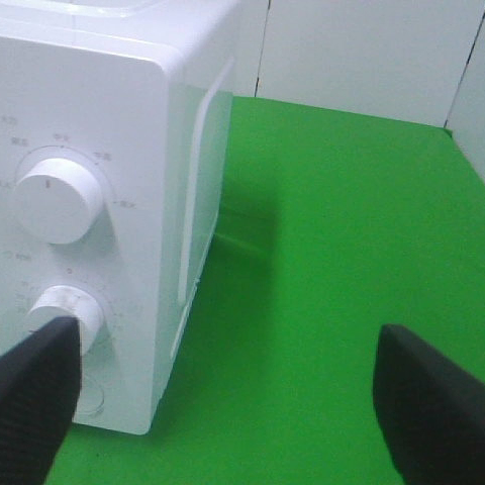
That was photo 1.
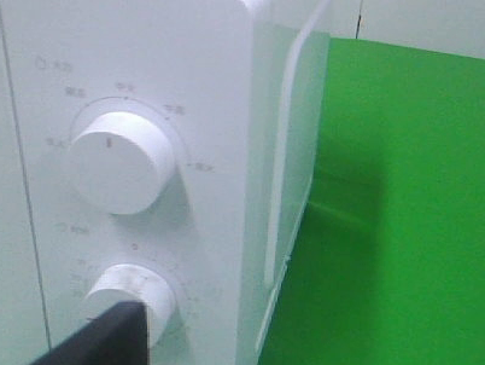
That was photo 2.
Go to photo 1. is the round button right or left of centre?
Left
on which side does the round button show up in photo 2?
Left
